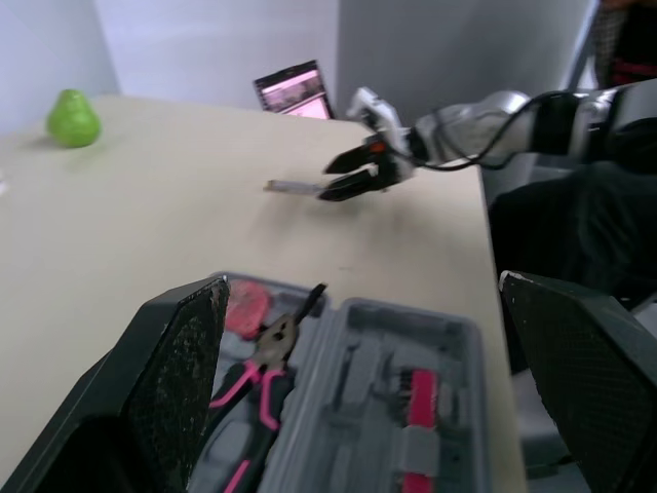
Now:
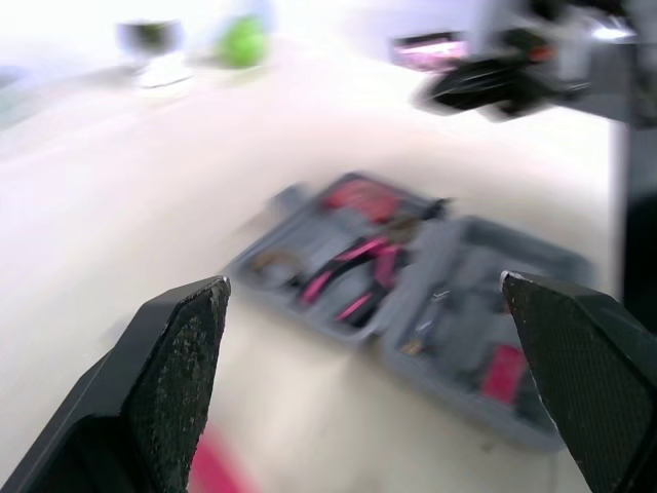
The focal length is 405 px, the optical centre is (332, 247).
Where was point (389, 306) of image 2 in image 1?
[278, 461]
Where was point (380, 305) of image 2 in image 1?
[268, 461]
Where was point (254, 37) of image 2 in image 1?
[82, 116]
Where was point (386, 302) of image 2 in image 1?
[274, 452]
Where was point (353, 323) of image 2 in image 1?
out of view
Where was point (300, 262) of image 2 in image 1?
hidden
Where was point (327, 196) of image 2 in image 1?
hidden
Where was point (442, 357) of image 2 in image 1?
out of view
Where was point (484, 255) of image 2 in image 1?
[373, 344]
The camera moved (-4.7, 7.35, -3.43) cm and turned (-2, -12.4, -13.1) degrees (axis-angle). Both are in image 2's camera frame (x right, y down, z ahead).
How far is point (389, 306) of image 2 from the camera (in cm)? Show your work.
Same point in image 1: (278, 461)
Lens distortion: small
Corrected for the turn = (278, 461) rotated by (2, 12.4, 13.1) degrees = (322, 433)
Parallax in y = 433 - 306 = 127 px
Pixels from centre = 433 - 247 = 186 px
Depth = (focal length * move down - pixels from centre * move ahead) / parallax = (405 * 7.35 - 186 * (-3.43)) / 127 = (2976.75 - (-637.98)) / 127 = 3614.73 / 127 = 28.5 cm
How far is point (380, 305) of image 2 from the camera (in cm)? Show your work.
Same point in image 1: (268, 461)
Lens distortion: small
Corrected for the turn = (268, 461) rotated by (2, 12.4, 13.1) degrees = (312, 429)
Parallax in y = 429 - 305 = 124 px
Pixels from centre = 429 - 247 = 182 px
Depth = (focal length * move down - pixels from centre * move ahead) / parallax = (405 * 7.35 - 182 * (-3.43)) / 124 = (2976.75 - (-624.26)) / 124 = 3601.01 / 124 = 29.0 cm
